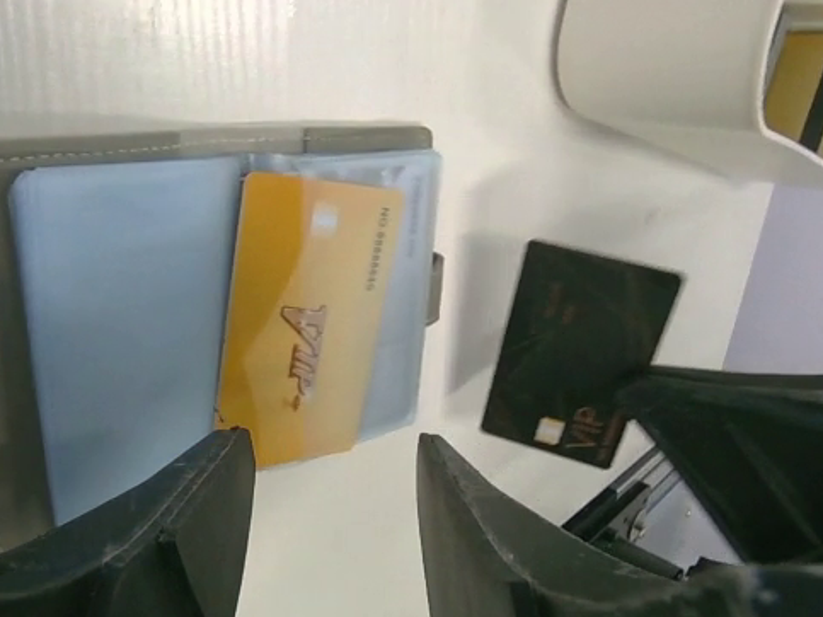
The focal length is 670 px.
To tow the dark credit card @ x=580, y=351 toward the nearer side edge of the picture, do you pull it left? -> no
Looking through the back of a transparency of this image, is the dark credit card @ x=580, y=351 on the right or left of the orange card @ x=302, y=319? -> left
